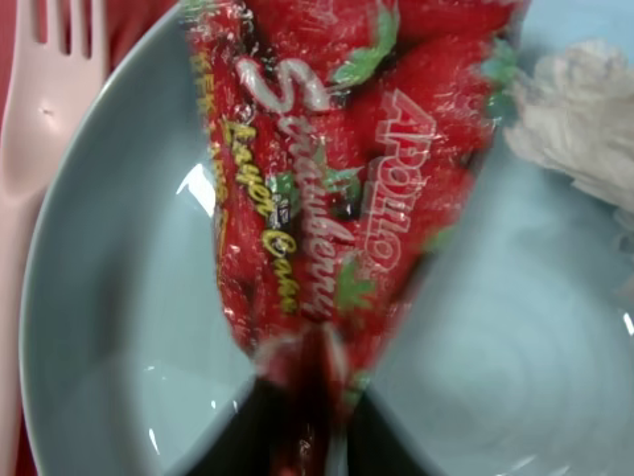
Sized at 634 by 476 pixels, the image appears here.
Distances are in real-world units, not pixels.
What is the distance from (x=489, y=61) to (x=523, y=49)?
0.072ft

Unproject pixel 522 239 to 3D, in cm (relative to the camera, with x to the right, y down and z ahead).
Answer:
(4.4, 0.0, 9.2)

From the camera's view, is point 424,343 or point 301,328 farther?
point 424,343

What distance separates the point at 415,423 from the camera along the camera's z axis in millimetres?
101

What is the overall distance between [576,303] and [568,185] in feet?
0.083

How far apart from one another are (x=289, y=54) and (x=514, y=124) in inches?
1.82

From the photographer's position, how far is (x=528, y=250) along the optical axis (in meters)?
0.092

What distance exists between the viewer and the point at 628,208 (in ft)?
0.271

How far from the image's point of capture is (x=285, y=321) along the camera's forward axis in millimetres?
78

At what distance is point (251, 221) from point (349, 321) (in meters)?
0.025

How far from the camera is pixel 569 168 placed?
0.272ft

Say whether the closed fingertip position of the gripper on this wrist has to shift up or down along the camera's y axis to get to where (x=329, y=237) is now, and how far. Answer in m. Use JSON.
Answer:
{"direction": "up", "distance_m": 0.035}

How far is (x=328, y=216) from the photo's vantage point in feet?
0.236

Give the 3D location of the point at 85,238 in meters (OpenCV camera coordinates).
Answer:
(-0.050, 0.000, 0.091)

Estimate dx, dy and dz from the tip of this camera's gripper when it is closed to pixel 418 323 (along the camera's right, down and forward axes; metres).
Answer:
(0.025, -0.015, 0.003)

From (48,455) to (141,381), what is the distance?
0.024 m

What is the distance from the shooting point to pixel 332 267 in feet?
0.243

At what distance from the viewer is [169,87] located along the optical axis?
8.6cm

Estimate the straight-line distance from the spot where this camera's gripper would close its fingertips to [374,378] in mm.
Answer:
17

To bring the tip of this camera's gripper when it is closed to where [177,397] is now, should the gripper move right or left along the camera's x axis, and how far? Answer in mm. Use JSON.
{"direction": "left", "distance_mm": 33}

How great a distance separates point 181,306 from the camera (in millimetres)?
103

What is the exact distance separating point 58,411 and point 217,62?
8.4 cm

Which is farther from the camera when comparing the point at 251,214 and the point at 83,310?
the point at 83,310

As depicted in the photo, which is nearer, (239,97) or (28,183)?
(239,97)

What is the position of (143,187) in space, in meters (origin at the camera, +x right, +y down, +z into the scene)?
(-0.038, -0.011, 0.093)
